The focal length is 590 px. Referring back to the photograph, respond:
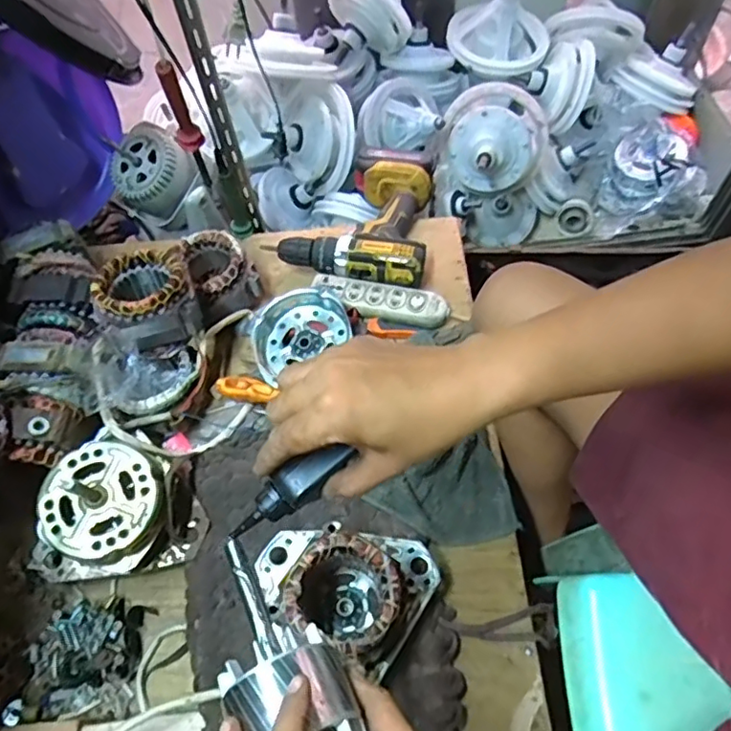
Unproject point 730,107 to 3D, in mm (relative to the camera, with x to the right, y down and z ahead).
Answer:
(924, -652, 1507)

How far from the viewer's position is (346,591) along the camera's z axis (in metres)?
0.591

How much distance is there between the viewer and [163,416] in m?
0.659

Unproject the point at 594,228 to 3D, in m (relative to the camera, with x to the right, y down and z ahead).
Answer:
(0.394, -0.236, 1.022)

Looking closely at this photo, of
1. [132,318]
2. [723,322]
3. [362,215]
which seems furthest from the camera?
[362,215]

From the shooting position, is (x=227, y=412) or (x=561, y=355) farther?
(x=227, y=412)

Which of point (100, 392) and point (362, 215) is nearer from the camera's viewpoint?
point (100, 392)

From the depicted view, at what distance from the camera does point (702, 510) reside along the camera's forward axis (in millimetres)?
471

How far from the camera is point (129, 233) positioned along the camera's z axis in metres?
0.990

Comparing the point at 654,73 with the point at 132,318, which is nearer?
the point at 132,318

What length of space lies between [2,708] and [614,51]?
4.060ft

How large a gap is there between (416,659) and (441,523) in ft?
0.449

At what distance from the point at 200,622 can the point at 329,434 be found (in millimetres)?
369

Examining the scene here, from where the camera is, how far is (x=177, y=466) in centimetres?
64.4

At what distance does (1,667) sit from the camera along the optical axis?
0.570 metres

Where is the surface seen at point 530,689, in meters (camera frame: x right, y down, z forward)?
(0.157, 0.309, 0.561)

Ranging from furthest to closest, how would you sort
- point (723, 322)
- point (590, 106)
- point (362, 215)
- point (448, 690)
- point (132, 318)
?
point (590, 106) → point (362, 215) → point (132, 318) → point (448, 690) → point (723, 322)

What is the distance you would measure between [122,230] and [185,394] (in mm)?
451

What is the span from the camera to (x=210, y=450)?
0.673 metres

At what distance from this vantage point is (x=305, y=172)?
94.1 cm

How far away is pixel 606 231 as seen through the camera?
1021 millimetres

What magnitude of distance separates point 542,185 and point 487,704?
78.2 centimetres

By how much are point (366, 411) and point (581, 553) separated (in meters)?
0.442
